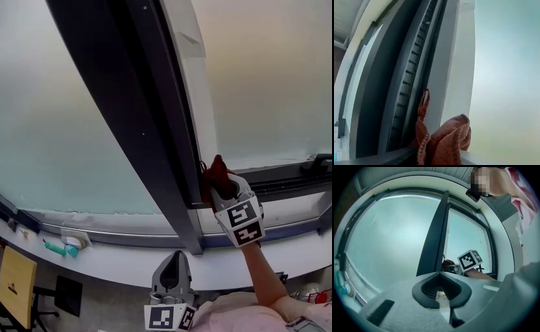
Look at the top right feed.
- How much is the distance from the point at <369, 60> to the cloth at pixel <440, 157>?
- Estimated: 173 millimetres.
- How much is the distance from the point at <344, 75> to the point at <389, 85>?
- Estimated: 2725 millimetres.
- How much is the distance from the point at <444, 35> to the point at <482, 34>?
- Estimated: 73 millimetres.
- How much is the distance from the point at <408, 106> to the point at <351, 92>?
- Estimated: 1604 millimetres.
